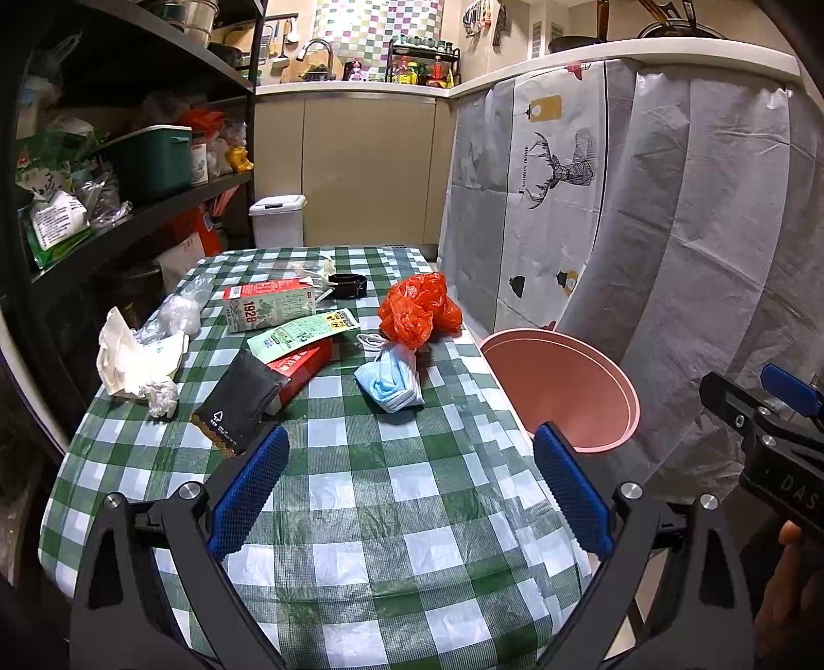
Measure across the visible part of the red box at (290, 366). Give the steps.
Real size: about 3.5 cm
Endpoints: (281, 357), (306, 383)
Size in pixels = sqrt((306 - 281)^2 + (383 - 357)^2) = 36 px
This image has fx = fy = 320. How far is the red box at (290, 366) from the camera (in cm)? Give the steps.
Depth = focal length * real size / size in pixels = 320 * 3.5 / 36 = 31.1 cm
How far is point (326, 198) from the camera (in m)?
1.211
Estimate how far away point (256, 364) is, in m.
0.259
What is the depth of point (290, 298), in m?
0.369
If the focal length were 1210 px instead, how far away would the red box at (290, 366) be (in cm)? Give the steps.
Depth = focal length * real size / size in pixels = 1210 * 3.5 / 36 = 117.6 cm
